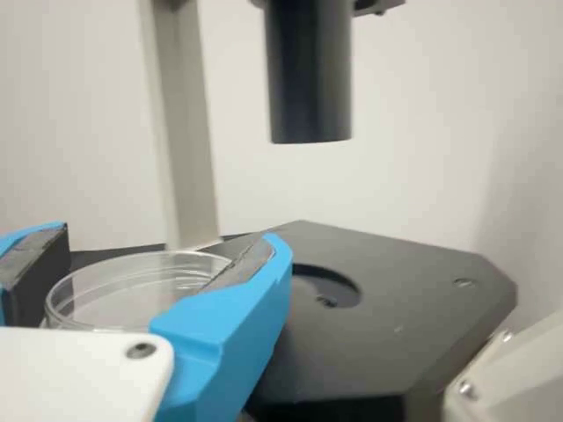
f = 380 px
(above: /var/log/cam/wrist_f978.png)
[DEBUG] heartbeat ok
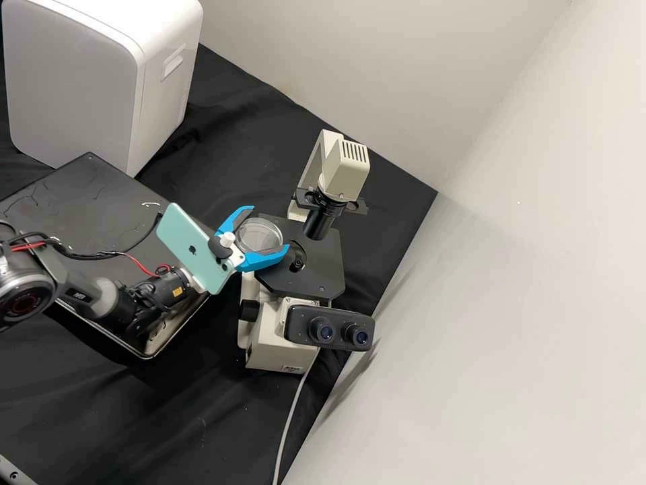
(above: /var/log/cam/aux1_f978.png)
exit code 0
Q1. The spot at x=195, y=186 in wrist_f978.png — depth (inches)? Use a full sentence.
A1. The scene depth at the spot at x=195, y=186 in wrist_f978.png is 10.8 inches.

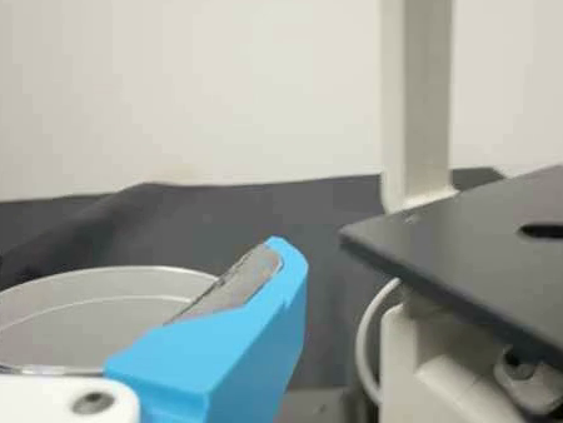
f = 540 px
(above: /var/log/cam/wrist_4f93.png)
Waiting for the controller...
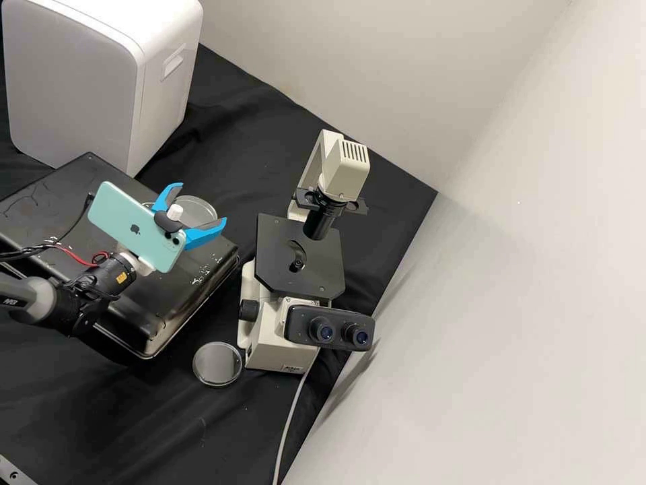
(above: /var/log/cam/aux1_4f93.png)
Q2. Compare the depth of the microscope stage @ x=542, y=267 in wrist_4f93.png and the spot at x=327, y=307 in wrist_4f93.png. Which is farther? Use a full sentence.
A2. Comparing the microscope stage @ x=542, y=267 in wrist_4f93.png with the spot at x=327, y=307 in wrist_4f93.png, the object at greater depth is the spot at x=327, y=307 in wrist_4f93.png.

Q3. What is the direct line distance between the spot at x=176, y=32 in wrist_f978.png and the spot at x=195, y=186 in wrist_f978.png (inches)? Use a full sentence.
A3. The real-world distance between the spot at x=176, y=32 in wrist_f978.png and the spot at x=195, y=186 in wrist_f978.png is approximately 4.0 inches.

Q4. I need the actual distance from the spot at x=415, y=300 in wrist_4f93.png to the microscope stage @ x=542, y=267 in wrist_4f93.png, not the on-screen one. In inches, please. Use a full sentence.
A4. A string stretched from the spot at x=415, y=300 in wrist_4f93.png to the microscope stage @ x=542, y=267 in wrist_4f93.png would measure 3.2 inches.

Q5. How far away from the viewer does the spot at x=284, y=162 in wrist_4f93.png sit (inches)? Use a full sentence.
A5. In camera coordinates, the spot at x=284, y=162 in wrist_4f93.png has a depth of 36.0 inches.

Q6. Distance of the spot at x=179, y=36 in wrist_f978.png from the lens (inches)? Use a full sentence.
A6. The scene depth at the spot at x=179, y=36 in wrist_f978.png is 9.8 inches.

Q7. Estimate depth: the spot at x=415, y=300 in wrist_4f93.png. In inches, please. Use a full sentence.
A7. The camera's distance to the spot at x=415, y=300 in wrist_4f93.png comes out to 11.2 inches.

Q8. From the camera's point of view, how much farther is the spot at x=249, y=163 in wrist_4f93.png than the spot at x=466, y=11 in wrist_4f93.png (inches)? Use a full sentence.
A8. From the camera, the spot at x=249, y=163 in wrist_4f93.png is more distant than the spot at x=466, y=11 in wrist_4f93.png by 7.1 inches.

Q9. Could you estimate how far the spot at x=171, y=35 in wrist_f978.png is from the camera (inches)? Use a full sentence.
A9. The depth of the spot at x=171, y=35 in wrist_f978.png is 9.7 inches.

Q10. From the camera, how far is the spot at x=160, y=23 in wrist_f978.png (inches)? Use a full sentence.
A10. The spot at x=160, y=23 in wrist_f978.png is at a depth of 9.4 inches.

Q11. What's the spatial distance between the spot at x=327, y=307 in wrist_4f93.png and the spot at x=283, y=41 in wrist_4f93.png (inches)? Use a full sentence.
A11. The estimated distance from the spot at x=283, y=41 in wrist_4f93.png to the spot at x=327, y=307 in wrist_4f93.png is 19.8 inches.

